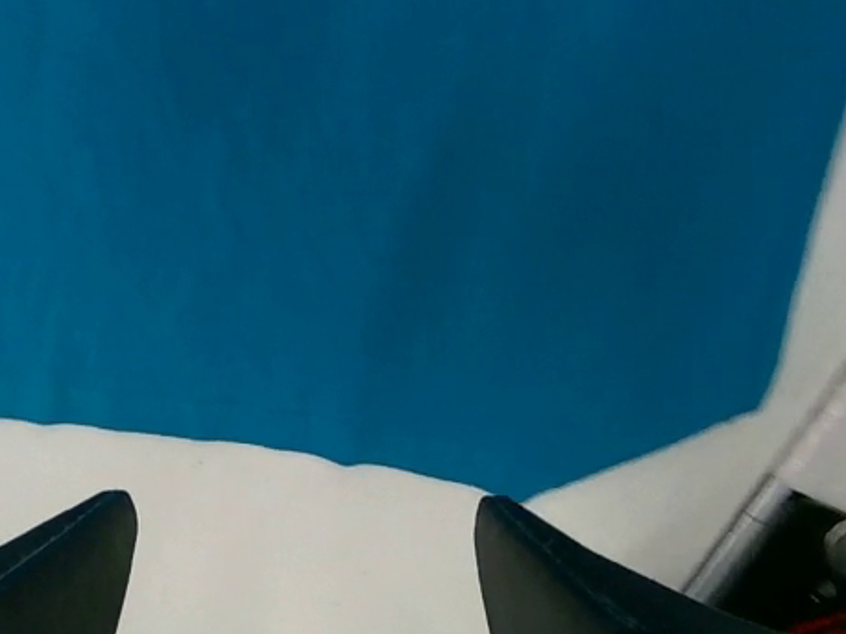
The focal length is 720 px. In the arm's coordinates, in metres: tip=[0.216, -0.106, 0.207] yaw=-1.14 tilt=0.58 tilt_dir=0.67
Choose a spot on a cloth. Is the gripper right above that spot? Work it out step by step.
Cloth: pixel (455, 224)
Spot straight below the gripper: (384, 334)
Gap right in the image ≈ 0.029 m
Gap up in the image ≈ 0.048 m
Image right, in the arm's axes = (cos(yaw), sin(yaw)) = (cos(-1.14), sin(-1.14)) = (0.418, -0.909)
Image up, in the arm's axes = (-sin(yaw), cos(yaw)) = (0.909, 0.418)
Move = gap right × image right + gap up × image up = 0.029 × (0.418, -0.909) + 0.048 × (0.909, 0.418) = (0.056, -0.006) m
Target = tip + move = (0.216, -0.106) + (0.056, -0.006) = (0.272, -0.112) m
Distance to move = √(0.056² + (-0.006)²) = 0.056 m
Lined up (within 0.02 m)? 0.056 ≥ 0.02, so no
